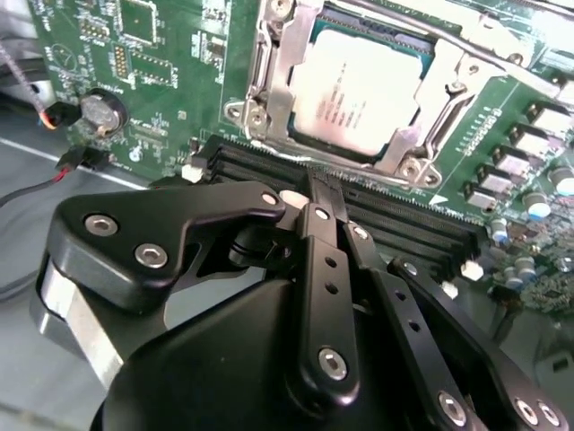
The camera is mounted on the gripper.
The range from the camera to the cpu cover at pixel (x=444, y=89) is 5 in.
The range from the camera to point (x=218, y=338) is 3 in.
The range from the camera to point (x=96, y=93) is 7 in.
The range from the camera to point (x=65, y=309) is 3 in.
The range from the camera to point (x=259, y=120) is 6 in.
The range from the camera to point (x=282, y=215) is 5 in.
